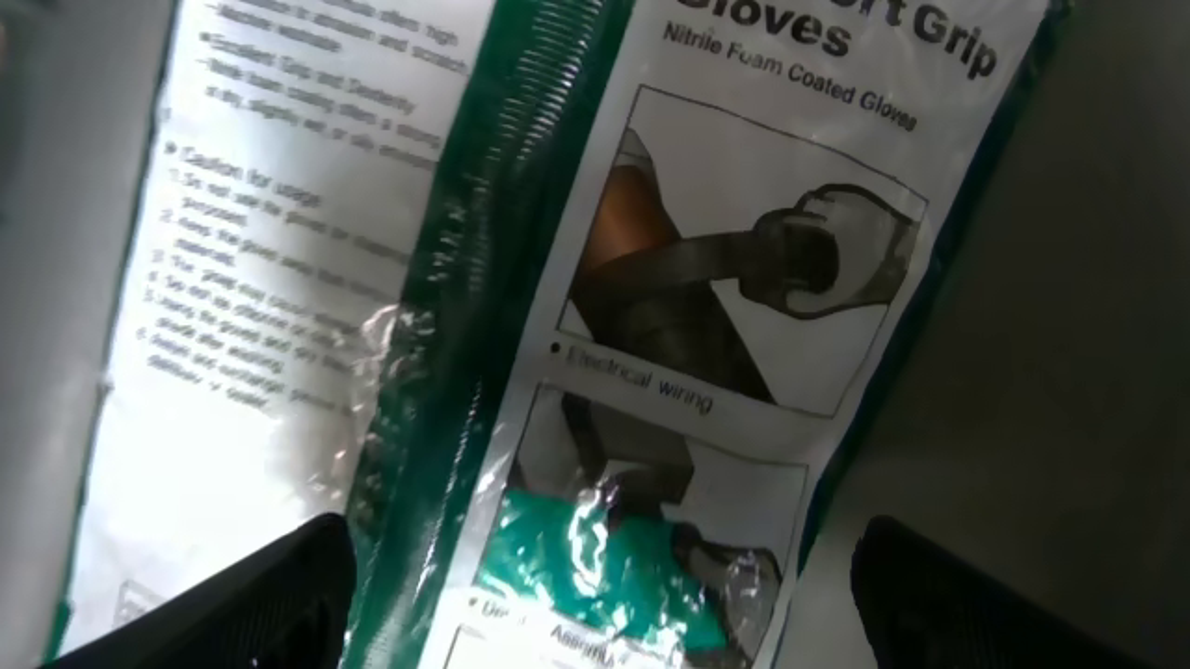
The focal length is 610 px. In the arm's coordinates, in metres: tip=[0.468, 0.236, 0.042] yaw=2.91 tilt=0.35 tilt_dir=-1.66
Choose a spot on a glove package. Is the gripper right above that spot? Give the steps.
Glove package: pixel (707, 318)
Going straight down, the gripper lands at: (595, 539)
Gap right in the image: about 0.017 m
Gap up in the image: about 0.037 m
Image right, in the arm's axes = (cos(yaw), sin(yaw)) = (cos(2.91), sin(2.91)) = (-0.973, 0.230)
Image up, in the arm's axes = (-sin(yaw), cos(yaw)) = (-0.230, -0.973)
Move = gap right * image right + gap up * image up = 0.017 * (-0.973, 0.230) + 0.037 * (-0.230, -0.973) = (-0.025, -0.032) m
New position = tip + move = (0.468, 0.236) + (-0.025, -0.032) = (0.443, 0.204) m
Length of the move = sqrt((-0.025)^2 + (-0.032)^2) = 0.041 m
Lined up (within 0.02 m)? 0.041 >= 0.02, so no
